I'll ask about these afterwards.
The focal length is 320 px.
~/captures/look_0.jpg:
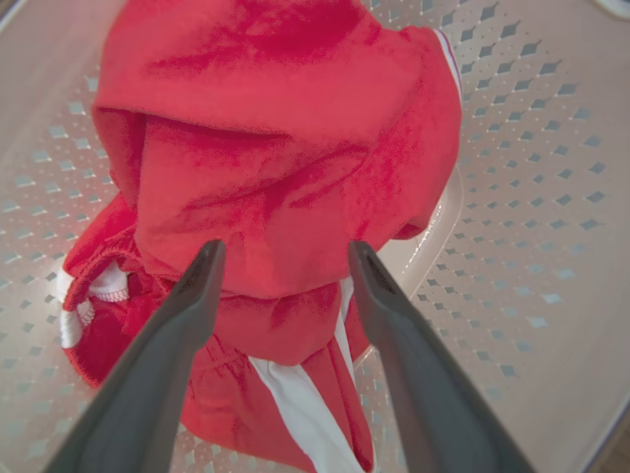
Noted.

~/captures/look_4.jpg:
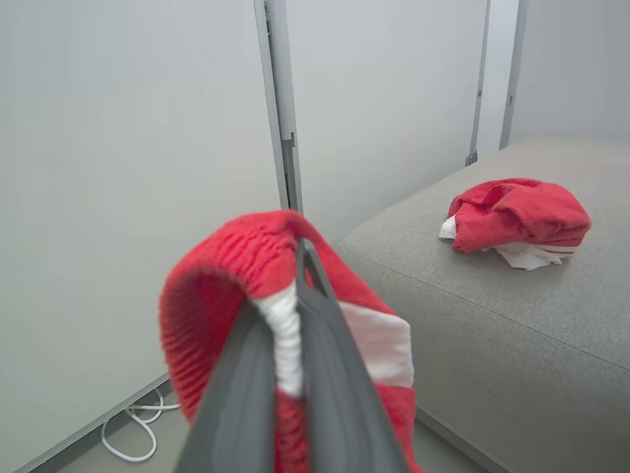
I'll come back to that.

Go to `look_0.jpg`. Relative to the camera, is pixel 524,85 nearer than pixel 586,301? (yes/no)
no
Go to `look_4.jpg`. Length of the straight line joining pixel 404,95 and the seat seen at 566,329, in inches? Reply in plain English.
I'd say 33.7 in.
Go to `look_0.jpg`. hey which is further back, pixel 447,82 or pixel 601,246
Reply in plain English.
Pixel 447,82 is the farther one.
